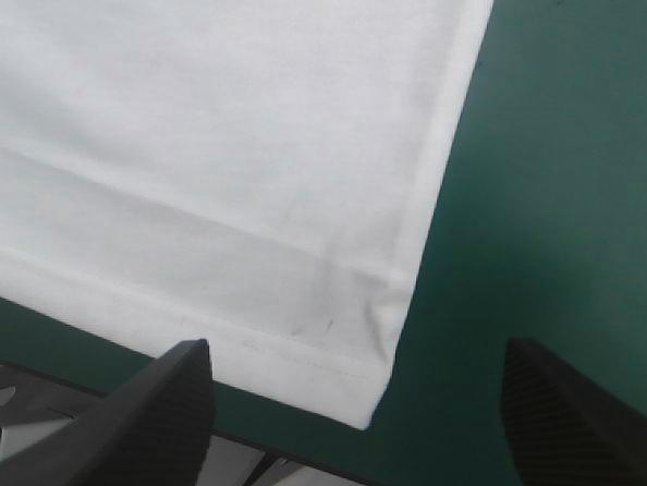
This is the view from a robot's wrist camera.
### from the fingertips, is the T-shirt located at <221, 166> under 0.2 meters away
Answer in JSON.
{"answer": true}

